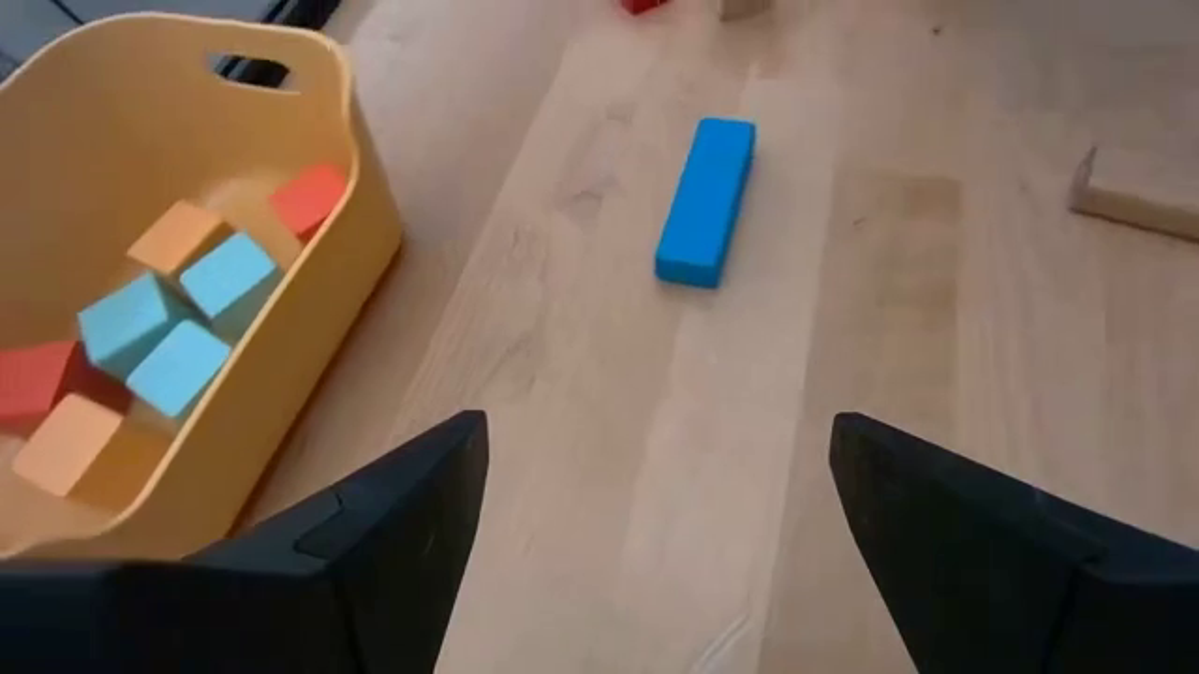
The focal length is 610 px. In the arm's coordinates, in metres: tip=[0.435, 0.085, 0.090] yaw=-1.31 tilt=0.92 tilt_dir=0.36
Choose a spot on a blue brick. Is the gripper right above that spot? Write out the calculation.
Blue brick: pixel (701, 221)
Where the gripper would land: (676, 566)
Error right in the picture: about 0.018 m
Error up in the picture: about 0.121 m
Picture right, in the arm's axes = (cos(yaw), sin(yaw)) = (cos(-1.31), sin(-1.31)) = (0.258, -0.966)
Picture up, in the arm's axes = (-sin(yaw), cos(yaw)) = (0.966, 0.258)
Move = error right * picture right + error up * picture up = 0.018 * (0.258, -0.966) + 0.121 * (0.966, 0.258) = (0.122, 0.014) m
New position = tip + move = (0.435, 0.085) + (0.122, 0.014) = (0.557, 0.099) m
Length of the move = sqrt(0.122^2 + 0.014^2) = 0.123 m
Lined up (within 0.02 m)? 0.123 >= 0.02, so no
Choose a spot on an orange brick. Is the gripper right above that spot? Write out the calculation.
Orange brick: pixel (306, 199)
Where the gripper would land: (676, 566)
Error right in the picture: about -0.137 m
Error up in the picture: about 0.134 m
Picture right, in the arm's axes = (cos(yaw), sin(yaw)) = (cos(-1.31), sin(-1.31)) = (0.258, -0.966)
Picture up, in the arm's axes = (-sin(yaw), cos(yaw)) = (0.966, 0.258)
Move = error right * picture right + error up * picture up = -0.137 * (0.258, -0.966) + 0.134 * (0.966, 0.258) = (0.094, 0.167) m
New position = tip + move = (0.435, 0.085) + (0.094, 0.167) = (0.529, 0.252) m
Length of the move = sqrt(0.094^2 + 0.167^2) = 0.192 m
Lined up (within 0.02 m)? 0.192 >= 0.02, so no
